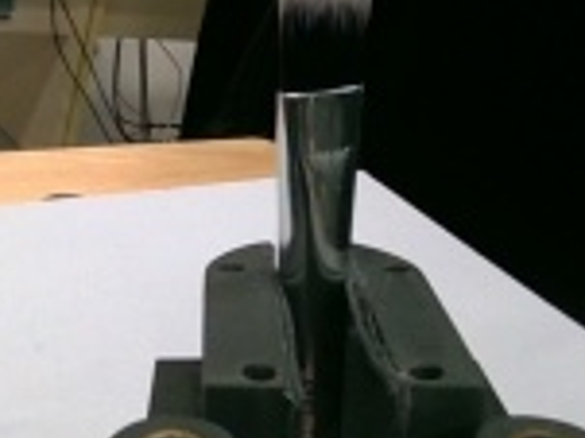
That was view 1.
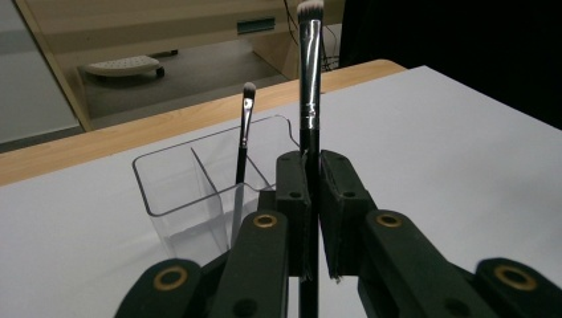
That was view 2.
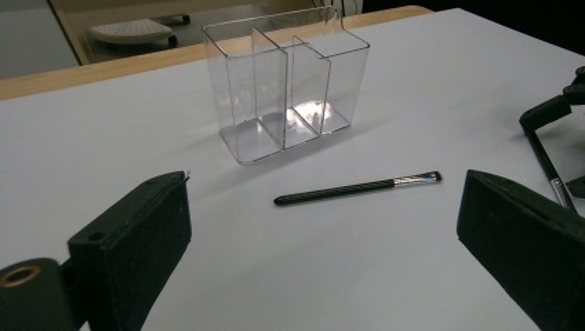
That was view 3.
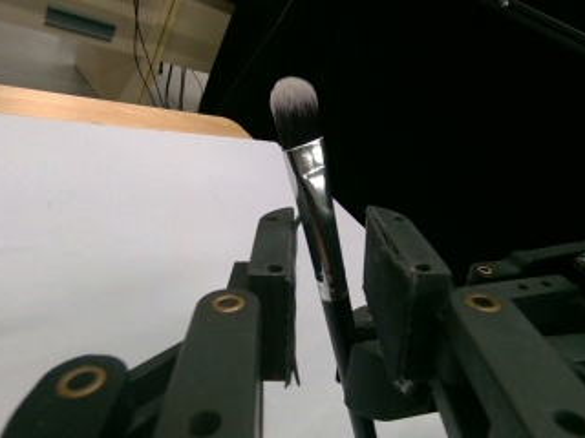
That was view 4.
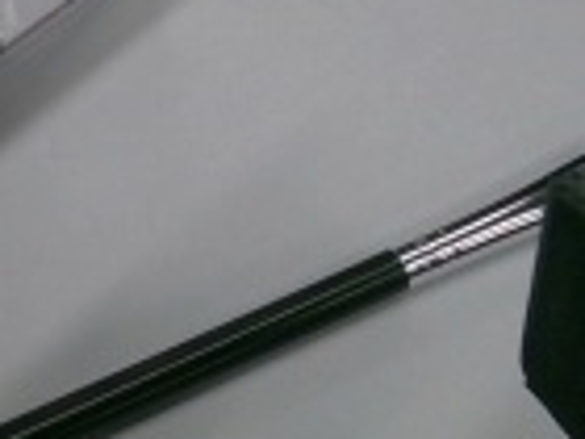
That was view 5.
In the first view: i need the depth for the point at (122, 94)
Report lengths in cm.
199.3 cm
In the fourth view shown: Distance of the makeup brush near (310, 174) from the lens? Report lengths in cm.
8.8 cm
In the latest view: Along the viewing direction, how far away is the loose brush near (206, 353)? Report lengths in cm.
14.7 cm
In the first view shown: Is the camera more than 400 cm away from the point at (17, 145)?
No
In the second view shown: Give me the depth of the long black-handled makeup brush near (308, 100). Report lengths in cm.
8.8 cm
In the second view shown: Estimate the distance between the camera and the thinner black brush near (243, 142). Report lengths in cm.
23.5 cm
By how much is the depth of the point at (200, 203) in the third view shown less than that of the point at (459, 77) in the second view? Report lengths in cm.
100.9 cm
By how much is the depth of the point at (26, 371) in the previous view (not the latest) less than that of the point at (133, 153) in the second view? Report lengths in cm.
16.8 cm
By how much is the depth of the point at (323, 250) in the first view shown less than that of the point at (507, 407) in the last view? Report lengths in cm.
6.2 cm
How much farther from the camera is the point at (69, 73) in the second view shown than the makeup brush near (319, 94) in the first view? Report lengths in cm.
120.3 cm
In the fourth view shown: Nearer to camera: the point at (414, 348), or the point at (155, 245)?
The point at (414, 348)
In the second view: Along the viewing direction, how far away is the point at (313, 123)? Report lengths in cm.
8.8 cm
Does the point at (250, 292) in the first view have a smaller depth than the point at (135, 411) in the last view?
Yes
